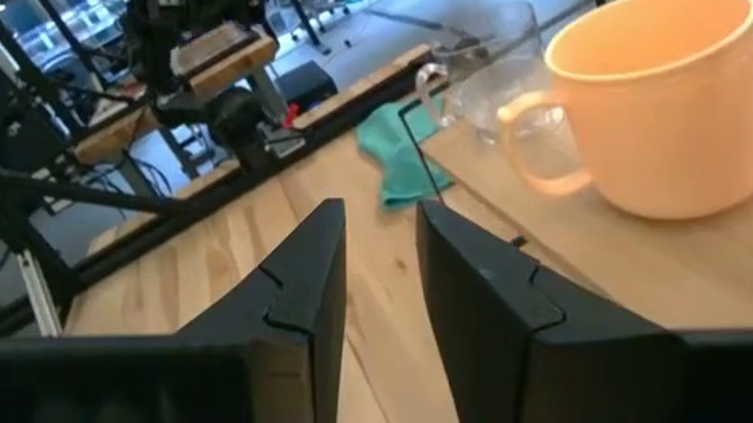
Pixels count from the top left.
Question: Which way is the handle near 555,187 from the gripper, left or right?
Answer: Confirmed: right.

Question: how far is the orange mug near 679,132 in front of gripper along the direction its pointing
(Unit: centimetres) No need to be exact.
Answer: Roughly 11 centimetres ahead of the tips.

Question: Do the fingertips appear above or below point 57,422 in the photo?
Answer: The fingertips appear above point 57,422 in the photo.

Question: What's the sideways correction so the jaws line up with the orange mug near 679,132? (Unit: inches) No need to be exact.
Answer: Should be 5 inches right.

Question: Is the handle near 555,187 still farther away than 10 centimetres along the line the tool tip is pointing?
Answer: Yes.

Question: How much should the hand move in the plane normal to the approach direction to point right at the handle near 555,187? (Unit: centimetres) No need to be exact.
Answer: Go 10 centimetres right and 7 centimetres down.

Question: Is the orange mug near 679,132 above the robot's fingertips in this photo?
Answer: Yes.

